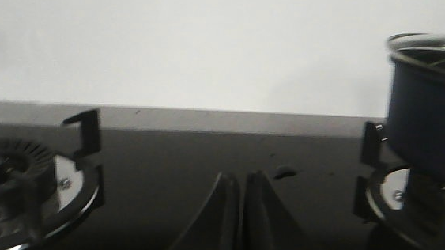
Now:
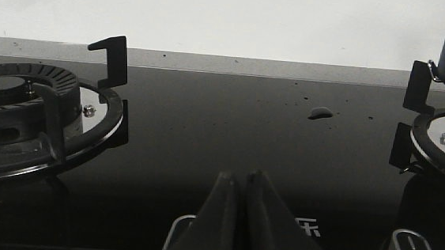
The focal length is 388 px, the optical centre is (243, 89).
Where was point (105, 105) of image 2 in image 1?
[81, 175]
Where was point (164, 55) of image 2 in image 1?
[137, 112]
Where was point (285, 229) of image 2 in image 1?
on the gripper
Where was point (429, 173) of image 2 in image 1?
[382, 232]
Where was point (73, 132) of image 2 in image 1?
[51, 209]
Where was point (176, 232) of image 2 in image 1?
out of view
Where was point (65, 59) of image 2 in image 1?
[39, 122]
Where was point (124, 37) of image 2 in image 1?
[96, 110]
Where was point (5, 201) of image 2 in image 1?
out of view
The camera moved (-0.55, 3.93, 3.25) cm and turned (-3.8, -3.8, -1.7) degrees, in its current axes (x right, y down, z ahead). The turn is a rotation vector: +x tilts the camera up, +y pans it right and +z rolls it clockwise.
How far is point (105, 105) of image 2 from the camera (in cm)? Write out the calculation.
In image 1: (81, 175)
Lens distortion: small
Corrected for the turn = (81, 175) rotated by (3.8, 3.8, 1.7) degrees = (110, 142)
Shift in y = 142 - 105 = 37 px
Pixels from centre = 142 - 89 = 53 px
Depth = (focal length · move down - pixels from centre · move ahead) / shift = (388 · 3.93 - 53 · 3.25) / 37 = (1524.84 - 172.25) / 37 = 1352.59 / 37 = 36.6 cm
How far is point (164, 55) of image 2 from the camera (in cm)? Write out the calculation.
In image 1: (137, 112)
Lens distortion: small
Corrected for the turn = (137, 112) rotated by (3.8, 3.8, 1.7) degrees = (164, 83)
Shift in y = 83 - 55 = 28 px
Pixels from centre = 83 - 89 = -6 px
Depth = (focal length · move down - pixels from centre · move ahead) / shift = (388 · 3.93 - (-6) · 3.25) / 28 = (1524.84 - (-19.5)) / 28 = 1544.34 / 28 = 55.2 cm
